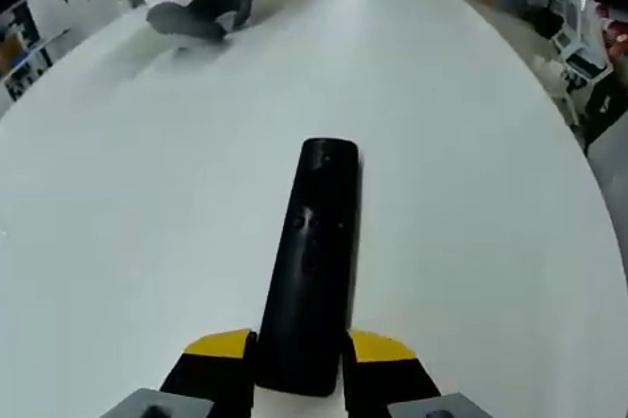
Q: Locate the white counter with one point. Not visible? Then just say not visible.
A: [102, 248]
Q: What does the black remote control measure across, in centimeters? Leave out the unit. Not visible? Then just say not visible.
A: 3.8
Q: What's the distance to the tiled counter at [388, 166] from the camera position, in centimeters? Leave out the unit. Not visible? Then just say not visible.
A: not visible
